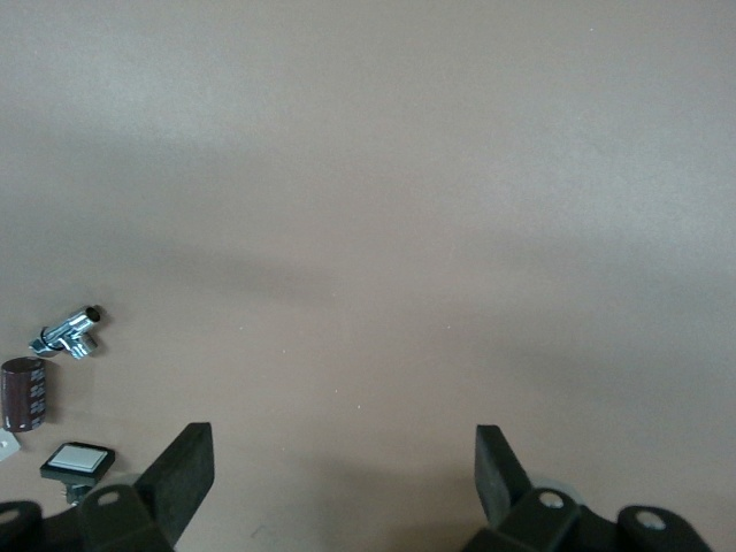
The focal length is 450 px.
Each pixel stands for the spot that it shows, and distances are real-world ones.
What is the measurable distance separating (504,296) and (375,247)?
0.117 metres

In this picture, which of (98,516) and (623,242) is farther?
(623,242)

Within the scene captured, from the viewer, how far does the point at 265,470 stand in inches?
16.71

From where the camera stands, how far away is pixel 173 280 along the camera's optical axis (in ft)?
1.254

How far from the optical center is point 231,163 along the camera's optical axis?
0.358 metres

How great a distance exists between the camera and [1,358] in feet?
1.325

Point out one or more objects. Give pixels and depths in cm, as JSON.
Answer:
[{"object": "brown cylinder", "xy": [23, 393], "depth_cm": 38.7}]

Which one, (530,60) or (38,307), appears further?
(38,307)

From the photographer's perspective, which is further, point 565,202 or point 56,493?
point 56,493

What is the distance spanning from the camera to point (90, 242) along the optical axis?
376mm

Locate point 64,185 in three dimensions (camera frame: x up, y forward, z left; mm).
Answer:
(79, 366, 254)

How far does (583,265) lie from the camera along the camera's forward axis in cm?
37.0

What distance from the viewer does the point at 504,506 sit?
116 mm

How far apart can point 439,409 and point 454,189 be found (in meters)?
0.197

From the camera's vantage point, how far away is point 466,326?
1.263ft

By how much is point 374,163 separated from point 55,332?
30.4 centimetres

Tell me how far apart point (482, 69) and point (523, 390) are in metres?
0.271

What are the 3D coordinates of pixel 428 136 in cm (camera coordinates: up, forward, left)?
(11.3, 34.8, -4.4)
